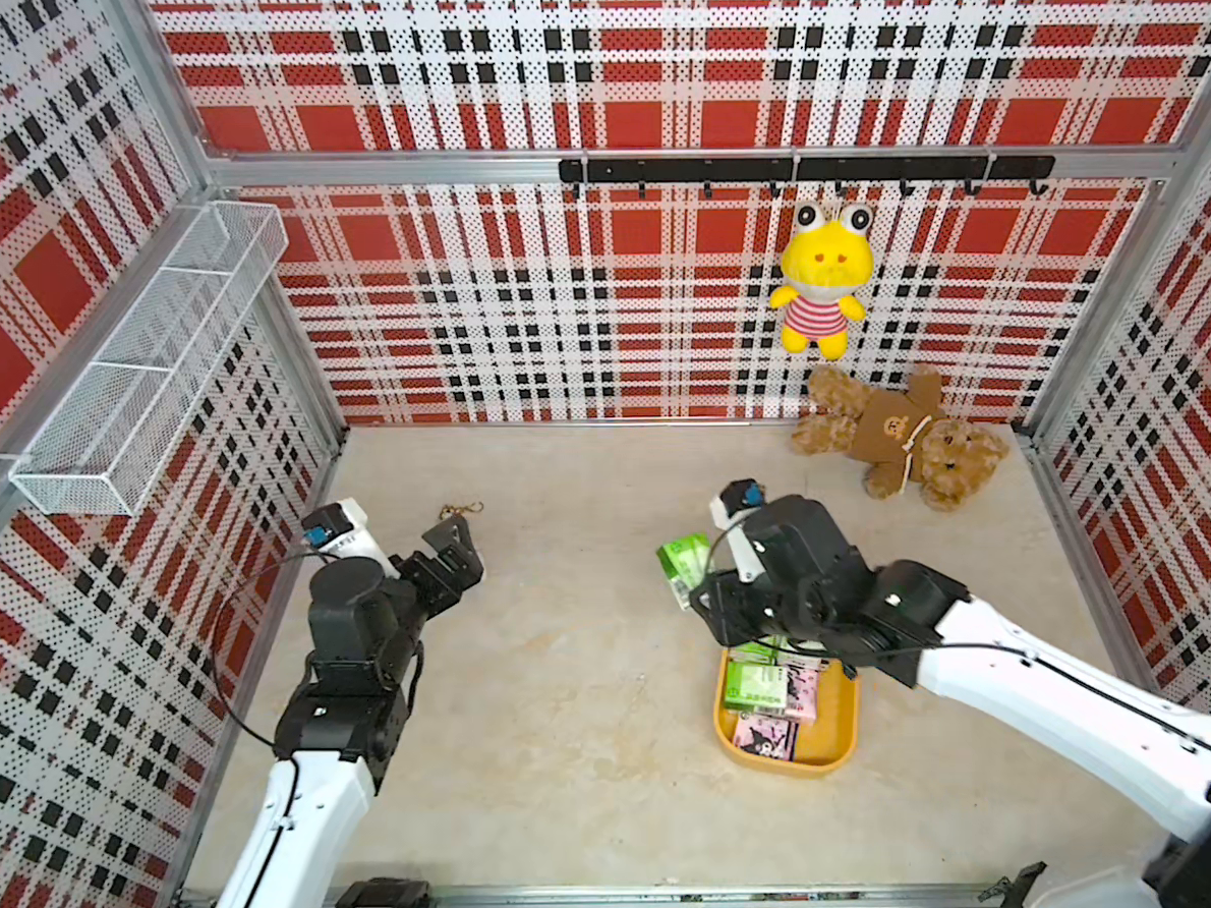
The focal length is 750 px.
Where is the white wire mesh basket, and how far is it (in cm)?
(101, 452), 69.6 cm
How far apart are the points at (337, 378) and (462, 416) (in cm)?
20.6
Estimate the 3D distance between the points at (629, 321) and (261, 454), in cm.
57.2
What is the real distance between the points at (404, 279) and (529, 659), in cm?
56.4
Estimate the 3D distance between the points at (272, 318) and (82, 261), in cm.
32.3
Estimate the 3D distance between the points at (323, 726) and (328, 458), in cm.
80.8
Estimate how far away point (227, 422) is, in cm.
98.5
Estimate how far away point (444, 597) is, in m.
0.710
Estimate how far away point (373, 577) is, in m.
0.591
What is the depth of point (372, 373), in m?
1.205
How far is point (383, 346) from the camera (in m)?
1.169
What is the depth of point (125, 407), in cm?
73.2
